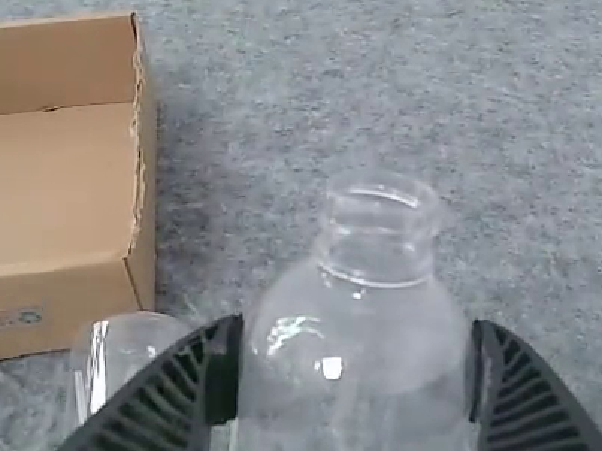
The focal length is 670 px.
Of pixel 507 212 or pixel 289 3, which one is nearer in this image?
pixel 507 212

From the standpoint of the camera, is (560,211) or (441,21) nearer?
(560,211)

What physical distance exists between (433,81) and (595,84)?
8.2cm

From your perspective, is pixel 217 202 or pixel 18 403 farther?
pixel 217 202

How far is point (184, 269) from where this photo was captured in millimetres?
283

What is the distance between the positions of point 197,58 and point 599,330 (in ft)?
0.804

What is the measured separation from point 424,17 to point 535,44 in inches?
2.56

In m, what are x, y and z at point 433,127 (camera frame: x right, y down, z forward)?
(0.064, -0.047, 0.319)

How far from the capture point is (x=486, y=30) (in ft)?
1.223

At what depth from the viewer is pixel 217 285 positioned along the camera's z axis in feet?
0.909

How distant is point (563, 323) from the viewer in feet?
0.833

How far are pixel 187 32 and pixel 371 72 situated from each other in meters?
0.113

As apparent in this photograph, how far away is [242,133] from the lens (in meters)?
0.328

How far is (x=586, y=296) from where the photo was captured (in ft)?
0.852

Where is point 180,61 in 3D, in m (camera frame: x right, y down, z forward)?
(-0.066, -0.089, 0.369)

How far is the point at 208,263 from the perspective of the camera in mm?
284

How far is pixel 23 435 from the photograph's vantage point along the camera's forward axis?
24.7 cm
